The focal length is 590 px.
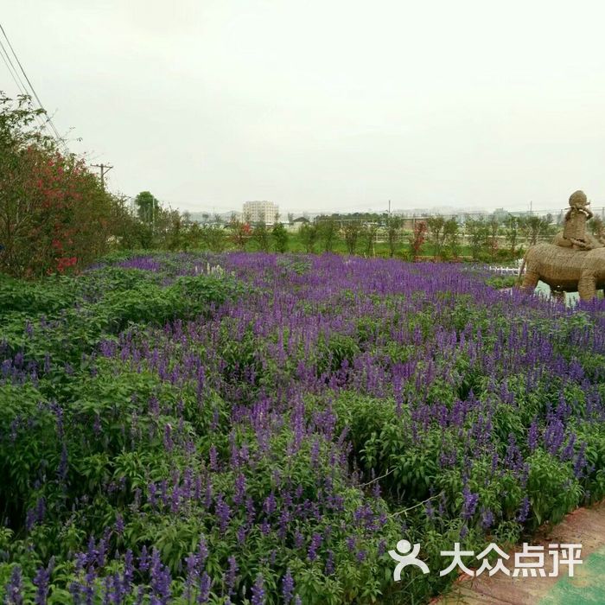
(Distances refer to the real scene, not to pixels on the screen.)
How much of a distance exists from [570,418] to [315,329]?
2.49 metres

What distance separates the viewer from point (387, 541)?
2914 mm

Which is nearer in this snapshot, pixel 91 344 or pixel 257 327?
pixel 91 344

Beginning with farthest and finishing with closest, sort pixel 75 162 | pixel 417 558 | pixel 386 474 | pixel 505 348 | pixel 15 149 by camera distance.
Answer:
pixel 75 162 → pixel 15 149 → pixel 505 348 → pixel 386 474 → pixel 417 558

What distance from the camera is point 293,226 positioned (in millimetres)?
40062

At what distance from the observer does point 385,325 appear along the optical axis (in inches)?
266

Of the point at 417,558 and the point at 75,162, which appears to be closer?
the point at 417,558

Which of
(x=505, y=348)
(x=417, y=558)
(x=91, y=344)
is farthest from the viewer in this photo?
(x=505, y=348)

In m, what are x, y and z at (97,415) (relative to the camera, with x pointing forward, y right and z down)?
(3.24, -1.13, 0.62)

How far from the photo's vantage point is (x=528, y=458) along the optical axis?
3.63 metres

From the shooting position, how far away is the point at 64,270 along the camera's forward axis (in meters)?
11.6

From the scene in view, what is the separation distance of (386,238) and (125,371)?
2433cm

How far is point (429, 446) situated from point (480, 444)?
38 cm

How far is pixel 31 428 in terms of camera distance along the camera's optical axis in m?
3.16

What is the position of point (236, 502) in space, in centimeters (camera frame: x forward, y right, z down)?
(291, -33, 99)

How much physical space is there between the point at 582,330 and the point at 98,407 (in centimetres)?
514

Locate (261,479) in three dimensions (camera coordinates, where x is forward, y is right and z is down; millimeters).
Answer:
(3146, -219, 942)

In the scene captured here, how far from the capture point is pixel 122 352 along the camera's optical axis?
15.3 ft

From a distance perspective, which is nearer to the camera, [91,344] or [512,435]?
[512,435]

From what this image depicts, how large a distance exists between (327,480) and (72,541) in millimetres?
1250

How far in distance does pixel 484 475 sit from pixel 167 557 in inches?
73.3

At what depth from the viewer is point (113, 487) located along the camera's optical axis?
2.98m

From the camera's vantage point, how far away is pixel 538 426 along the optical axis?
14.7 feet
